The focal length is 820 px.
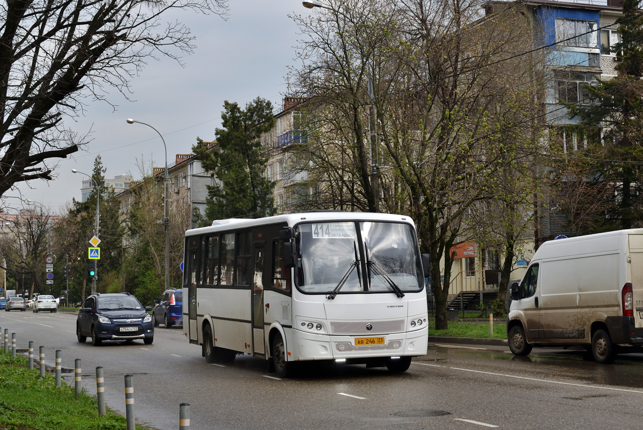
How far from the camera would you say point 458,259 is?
56.0 m

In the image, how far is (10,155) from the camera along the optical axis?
11.8 m

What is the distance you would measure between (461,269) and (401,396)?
4559cm

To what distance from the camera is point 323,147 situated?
2980 cm

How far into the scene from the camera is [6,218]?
18.7 m

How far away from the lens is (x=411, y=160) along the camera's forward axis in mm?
24938

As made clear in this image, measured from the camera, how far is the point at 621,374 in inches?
561

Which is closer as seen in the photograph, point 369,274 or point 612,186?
point 369,274

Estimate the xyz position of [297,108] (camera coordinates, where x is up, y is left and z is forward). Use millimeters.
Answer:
(3829, 851, 29578)

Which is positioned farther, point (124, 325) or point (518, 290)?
point (124, 325)

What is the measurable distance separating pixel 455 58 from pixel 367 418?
61.0 ft

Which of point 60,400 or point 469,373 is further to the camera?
point 469,373

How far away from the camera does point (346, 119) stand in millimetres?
28688

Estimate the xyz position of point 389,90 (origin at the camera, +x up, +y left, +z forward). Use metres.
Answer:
(4.32, -2.36, 28.59)

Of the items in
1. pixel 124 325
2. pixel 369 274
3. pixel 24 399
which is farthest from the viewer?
pixel 124 325

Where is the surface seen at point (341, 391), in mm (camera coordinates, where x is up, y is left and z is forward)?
(-2726, -307, 12711)

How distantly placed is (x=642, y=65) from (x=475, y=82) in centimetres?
1503

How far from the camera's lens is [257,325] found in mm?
15680

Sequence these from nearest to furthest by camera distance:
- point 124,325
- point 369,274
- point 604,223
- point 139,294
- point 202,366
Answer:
point 369,274 < point 202,366 < point 124,325 < point 604,223 < point 139,294

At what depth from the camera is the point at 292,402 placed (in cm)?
1152

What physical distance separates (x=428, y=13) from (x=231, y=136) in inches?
1413

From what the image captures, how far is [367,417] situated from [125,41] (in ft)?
20.4

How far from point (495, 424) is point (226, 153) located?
5428cm
